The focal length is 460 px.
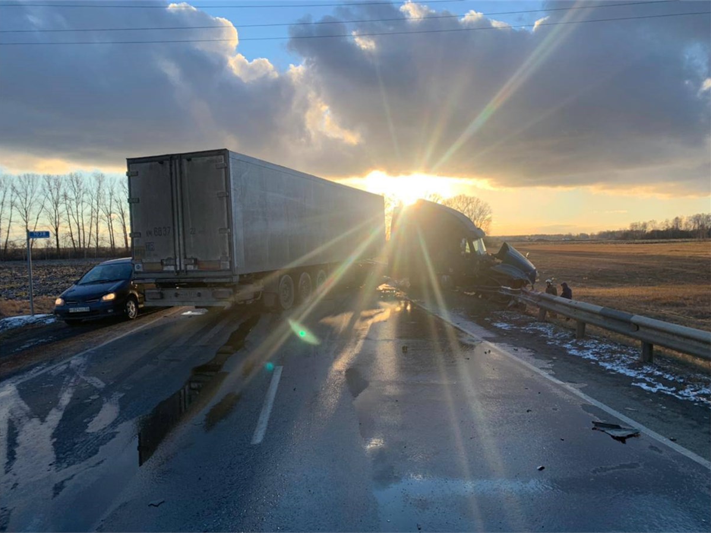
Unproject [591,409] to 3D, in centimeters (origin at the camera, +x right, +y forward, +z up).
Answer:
(265, 518, -161)

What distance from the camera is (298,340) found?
9.24 meters

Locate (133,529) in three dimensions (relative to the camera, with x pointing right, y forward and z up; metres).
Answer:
(-1.56, 3.23, -1.84)

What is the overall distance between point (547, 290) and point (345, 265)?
874cm

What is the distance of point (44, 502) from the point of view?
3.63m

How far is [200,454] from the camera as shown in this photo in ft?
14.2

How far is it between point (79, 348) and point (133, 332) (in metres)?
1.51

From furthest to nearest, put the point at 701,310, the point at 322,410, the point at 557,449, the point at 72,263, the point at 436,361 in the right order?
the point at 72,263, the point at 701,310, the point at 436,361, the point at 322,410, the point at 557,449

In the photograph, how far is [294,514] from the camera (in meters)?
3.29

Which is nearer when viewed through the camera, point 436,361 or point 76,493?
point 76,493

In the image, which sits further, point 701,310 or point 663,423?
point 701,310

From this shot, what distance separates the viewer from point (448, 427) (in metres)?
4.77

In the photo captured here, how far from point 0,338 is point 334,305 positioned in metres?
8.44

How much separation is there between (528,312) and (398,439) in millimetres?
9817

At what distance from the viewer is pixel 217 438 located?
468 centimetres

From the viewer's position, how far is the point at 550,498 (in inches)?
135

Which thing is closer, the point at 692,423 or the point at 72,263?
the point at 692,423

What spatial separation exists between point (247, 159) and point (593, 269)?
1263 inches

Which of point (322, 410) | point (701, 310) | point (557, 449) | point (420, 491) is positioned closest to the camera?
point (420, 491)

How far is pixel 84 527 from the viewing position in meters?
3.29

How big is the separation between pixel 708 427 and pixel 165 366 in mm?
7235

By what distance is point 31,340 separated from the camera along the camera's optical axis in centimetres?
1019

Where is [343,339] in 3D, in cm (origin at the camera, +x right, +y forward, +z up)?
(-24, 930, -148)
